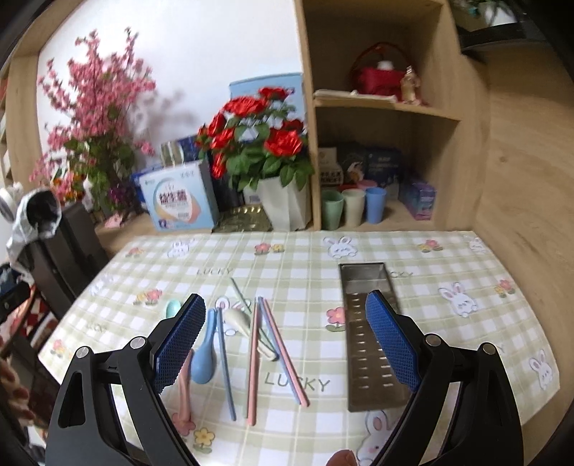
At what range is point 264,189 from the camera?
0.580 meters

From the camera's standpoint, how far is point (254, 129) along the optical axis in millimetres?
456

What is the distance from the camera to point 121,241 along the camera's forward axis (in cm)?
78.7

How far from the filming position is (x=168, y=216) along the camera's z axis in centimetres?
75.3

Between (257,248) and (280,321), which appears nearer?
(280,321)

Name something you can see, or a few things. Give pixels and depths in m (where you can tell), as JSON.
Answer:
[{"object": "perforated steel tray", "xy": [370, 333]}, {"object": "white spoon", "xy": [244, 324], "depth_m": 0.358}]

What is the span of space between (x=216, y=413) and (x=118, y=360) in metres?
0.267

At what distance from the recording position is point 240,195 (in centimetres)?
87.0

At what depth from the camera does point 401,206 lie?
2.505 ft

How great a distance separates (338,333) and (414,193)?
0.574 meters

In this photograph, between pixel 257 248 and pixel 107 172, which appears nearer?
pixel 257 248

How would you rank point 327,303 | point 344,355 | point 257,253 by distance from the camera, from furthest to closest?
1. point 257,253
2. point 327,303
3. point 344,355

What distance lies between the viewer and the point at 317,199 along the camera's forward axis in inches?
22.41

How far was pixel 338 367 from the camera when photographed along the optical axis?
28.3 centimetres

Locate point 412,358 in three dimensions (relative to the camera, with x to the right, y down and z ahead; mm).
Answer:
(47, 44, 62)

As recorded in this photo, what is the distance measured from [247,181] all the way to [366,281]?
377mm

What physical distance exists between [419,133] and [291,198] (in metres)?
0.561

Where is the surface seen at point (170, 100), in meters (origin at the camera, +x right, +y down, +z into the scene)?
(-0.512, -0.627, 0.774)
